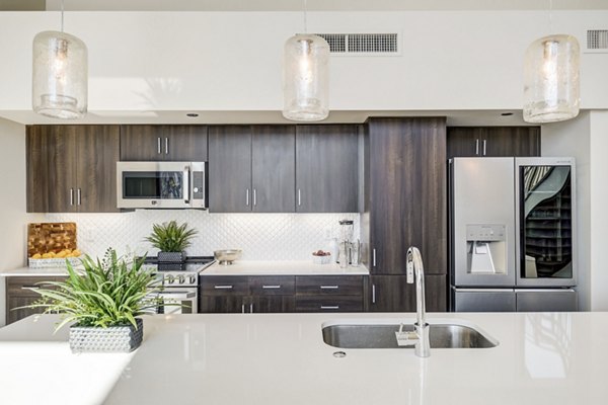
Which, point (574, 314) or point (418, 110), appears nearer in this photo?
point (574, 314)

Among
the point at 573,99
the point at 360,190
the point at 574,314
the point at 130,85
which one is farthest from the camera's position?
the point at 360,190

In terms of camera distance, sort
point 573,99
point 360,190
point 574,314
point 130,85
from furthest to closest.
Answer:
point 360,190
point 130,85
point 574,314
point 573,99

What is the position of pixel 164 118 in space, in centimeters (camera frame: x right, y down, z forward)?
(-116, -69, 351)

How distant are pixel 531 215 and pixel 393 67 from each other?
1.57 m

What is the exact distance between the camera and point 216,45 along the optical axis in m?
3.18

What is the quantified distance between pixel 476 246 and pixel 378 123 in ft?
4.10

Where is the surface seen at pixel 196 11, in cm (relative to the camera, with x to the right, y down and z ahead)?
(-86, -152, 335)

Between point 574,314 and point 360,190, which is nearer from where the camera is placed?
point 574,314

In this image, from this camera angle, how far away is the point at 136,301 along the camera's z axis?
65.6 inches

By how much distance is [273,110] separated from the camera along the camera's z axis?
320 centimetres

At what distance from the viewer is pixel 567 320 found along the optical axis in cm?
199

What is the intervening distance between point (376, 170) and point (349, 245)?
820 mm

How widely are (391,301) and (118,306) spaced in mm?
2328

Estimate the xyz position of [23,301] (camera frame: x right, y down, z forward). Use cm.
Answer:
(-236, 83, 356)

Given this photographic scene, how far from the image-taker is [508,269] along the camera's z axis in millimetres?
3275

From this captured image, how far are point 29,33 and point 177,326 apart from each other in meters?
2.67

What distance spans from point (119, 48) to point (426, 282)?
9.81 feet

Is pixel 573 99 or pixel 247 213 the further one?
pixel 247 213

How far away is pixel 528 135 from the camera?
12.8 feet

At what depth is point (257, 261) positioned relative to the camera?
412cm

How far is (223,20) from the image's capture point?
3174 millimetres

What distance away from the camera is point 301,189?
3.85m
